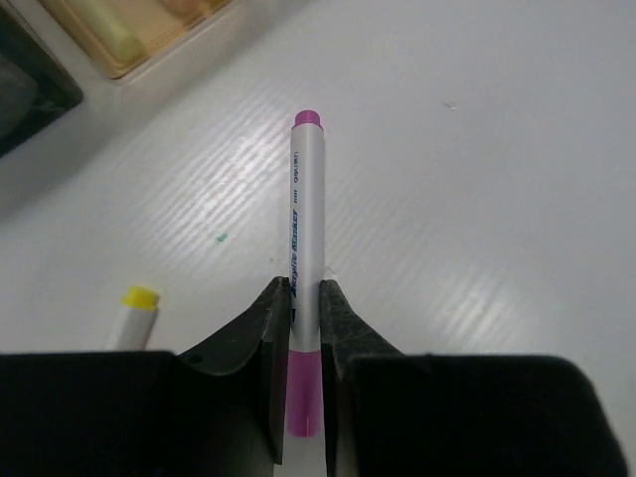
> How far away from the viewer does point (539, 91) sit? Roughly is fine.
18 cm
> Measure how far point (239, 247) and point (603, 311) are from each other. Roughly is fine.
16 cm
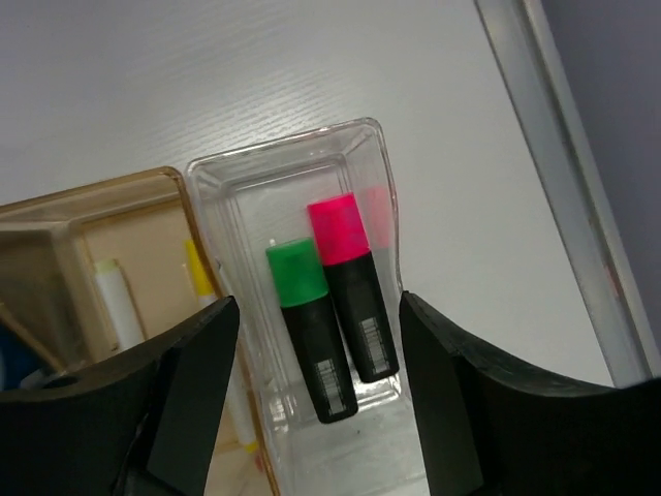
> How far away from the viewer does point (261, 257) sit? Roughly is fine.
23 cm
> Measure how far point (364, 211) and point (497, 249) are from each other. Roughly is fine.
9 cm
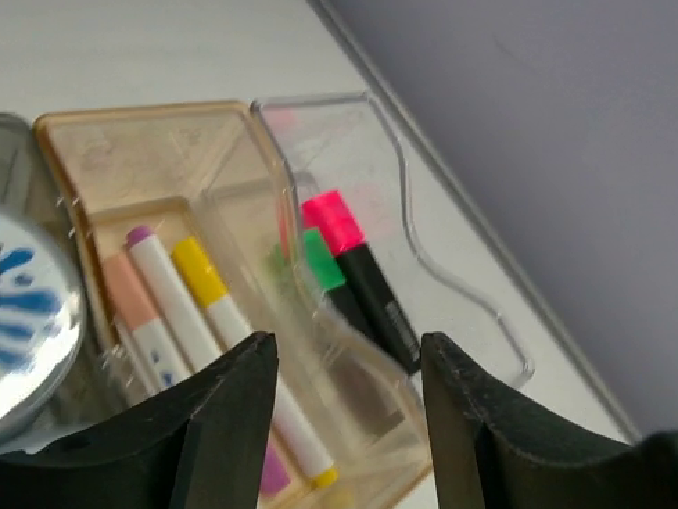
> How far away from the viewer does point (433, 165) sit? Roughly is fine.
42 cm
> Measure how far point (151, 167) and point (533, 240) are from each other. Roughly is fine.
31 cm
